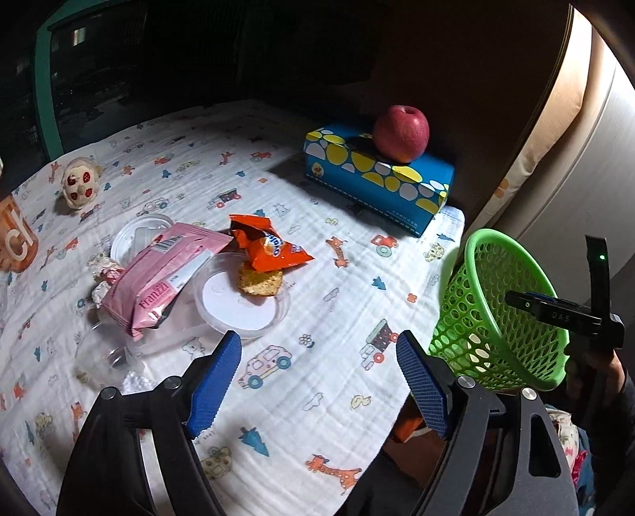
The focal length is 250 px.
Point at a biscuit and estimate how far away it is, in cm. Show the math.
Position in the image: (260, 280)
Endpoints: (238, 276), (280, 286)
Size in the image = sqrt((280 - 238)^2 + (286 - 276)^2) = 43 px
Real size ≈ 4.4 cm
Depth = focal length * real size / size in the image = 250 * 4.4 / 43 = 25.6 cm
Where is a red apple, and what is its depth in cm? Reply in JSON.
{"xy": [401, 132], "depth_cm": 26.8}
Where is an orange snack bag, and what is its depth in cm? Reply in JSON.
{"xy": [270, 246], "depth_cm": 23.2}
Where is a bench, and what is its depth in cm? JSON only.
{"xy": [317, 278], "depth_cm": 27.9}
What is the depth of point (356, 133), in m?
0.360
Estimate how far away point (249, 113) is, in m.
0.568
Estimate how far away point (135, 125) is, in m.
0.413
